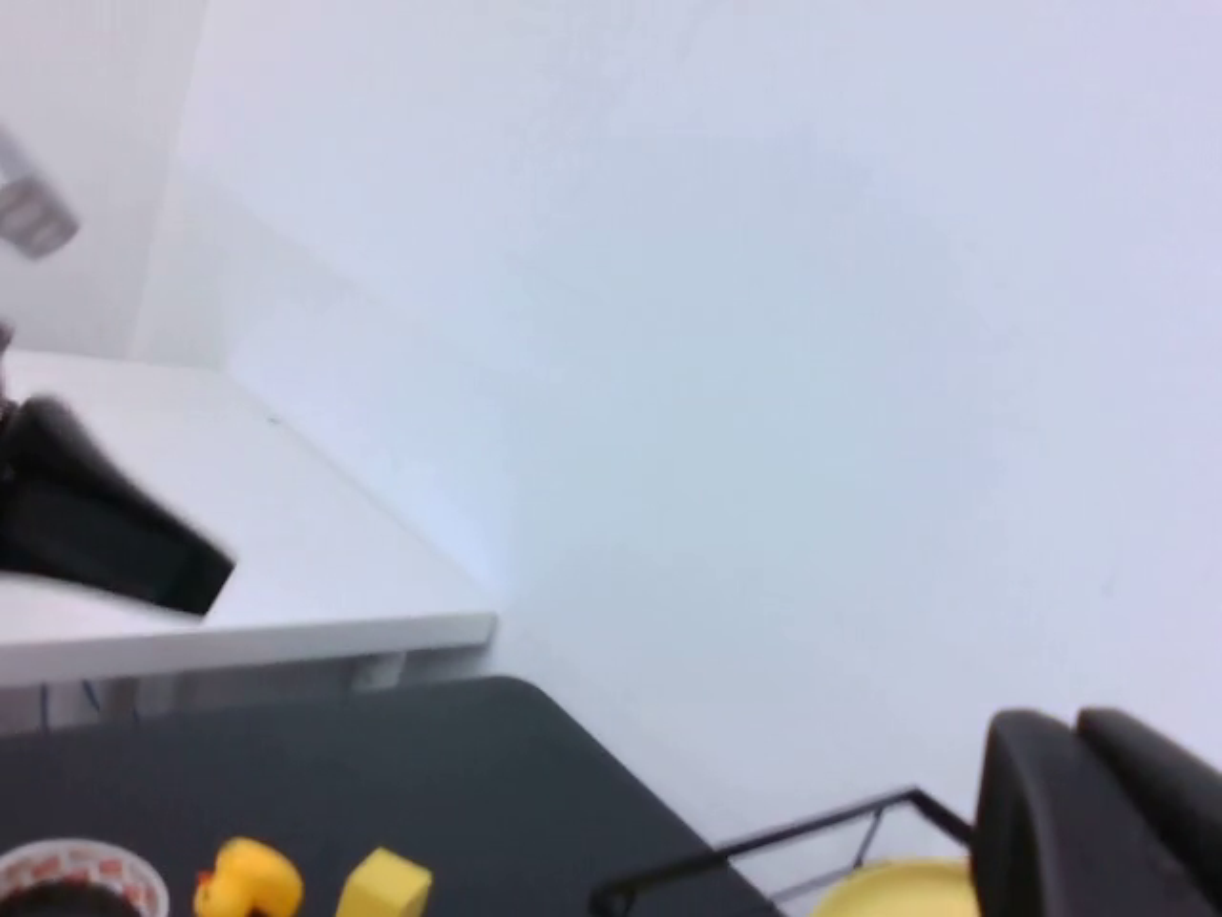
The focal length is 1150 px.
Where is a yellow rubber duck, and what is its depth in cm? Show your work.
Position in the image: (252, 879)
Endpoints: (199, 877), (300, 877)
Size in the image = 300 − 199 = 101 px
Actual size ≈ 5.0 cm
Depth = focal length × actual size / size in the image = 1150 × 5.0 / 101 = 56.9 cm
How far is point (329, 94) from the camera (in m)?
1.160
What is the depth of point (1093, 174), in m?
0.678
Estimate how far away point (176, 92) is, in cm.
132.0
